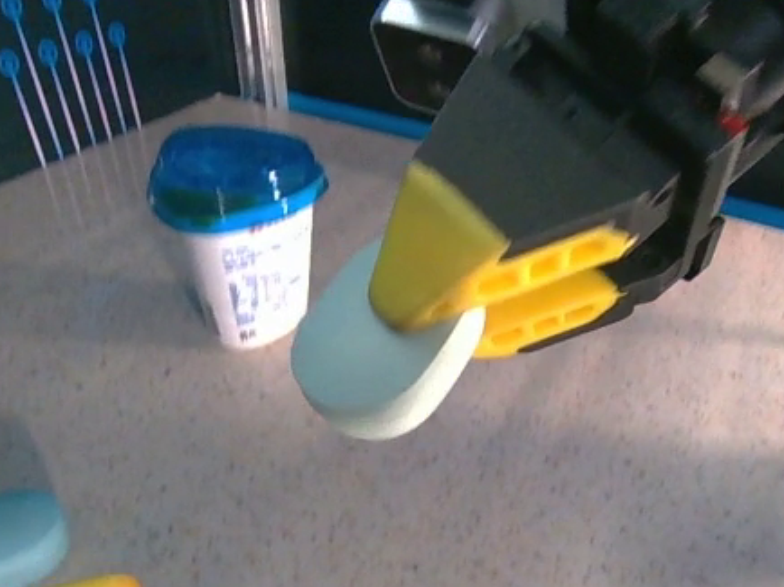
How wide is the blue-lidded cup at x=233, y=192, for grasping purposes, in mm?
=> around 82 millimeters
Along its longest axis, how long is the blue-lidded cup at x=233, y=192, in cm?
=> around 11.8 centimeters
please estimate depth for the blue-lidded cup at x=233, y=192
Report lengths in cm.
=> around 37.7 centimeters
